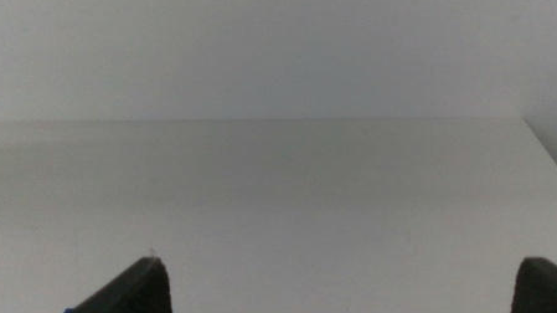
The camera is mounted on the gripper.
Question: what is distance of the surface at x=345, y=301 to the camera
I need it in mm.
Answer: 389 mm.

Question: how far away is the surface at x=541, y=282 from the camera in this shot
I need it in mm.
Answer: 101 mm.

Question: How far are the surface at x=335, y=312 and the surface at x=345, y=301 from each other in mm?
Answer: 13 mm.

